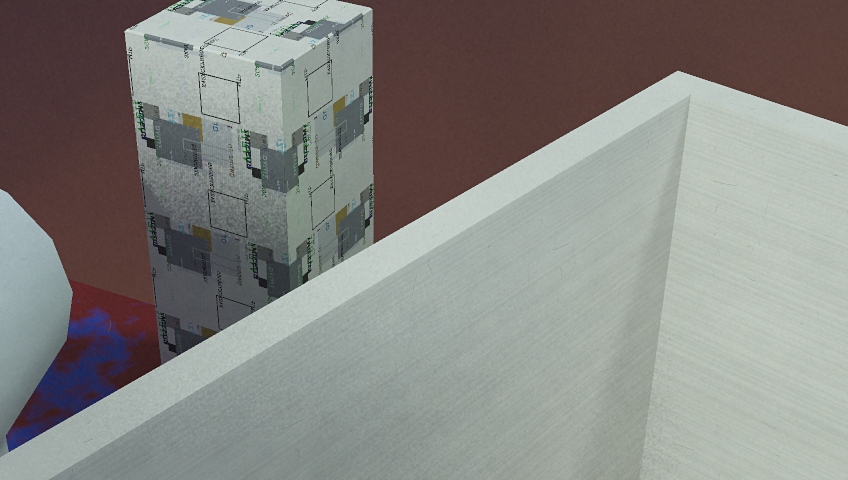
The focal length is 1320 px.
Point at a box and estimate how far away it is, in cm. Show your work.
Position in the image: (249, 153)
Edge pixels: (142, 185), (372, 160)
Span in pixels = sqrt((372 - 142)**2 + (185 - 160)**2) = 231 px
Physical span ~ 9.8 cm
Distance = focal length * physical span / span in pixels = 1320 * 9.8 / 231 = 56.0 cm
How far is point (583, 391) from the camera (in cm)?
43.1
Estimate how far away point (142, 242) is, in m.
2.168
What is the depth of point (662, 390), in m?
0.471
